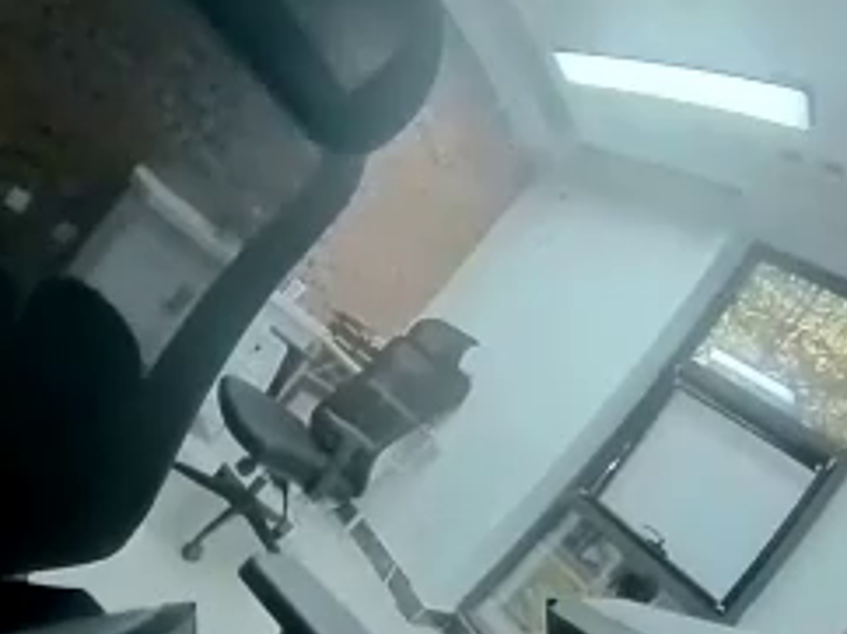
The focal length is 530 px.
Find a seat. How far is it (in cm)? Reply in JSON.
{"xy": [327, 453], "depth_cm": 181.3}
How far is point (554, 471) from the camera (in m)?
2.45
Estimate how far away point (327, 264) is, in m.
2.89
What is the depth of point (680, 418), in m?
2.47
